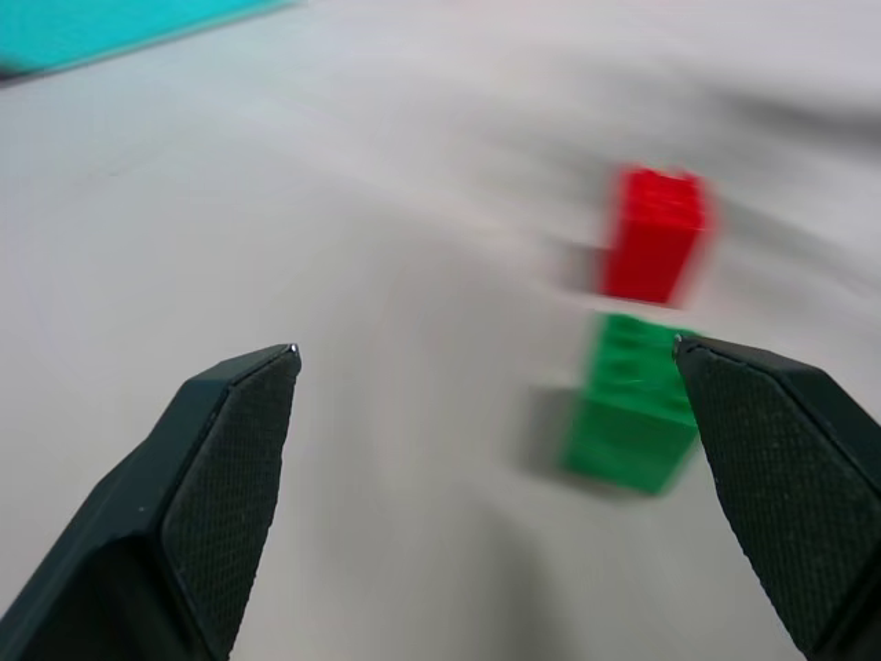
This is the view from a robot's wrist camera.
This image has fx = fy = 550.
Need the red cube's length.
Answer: 4.6 cm
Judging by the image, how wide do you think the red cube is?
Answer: 2.8 cm
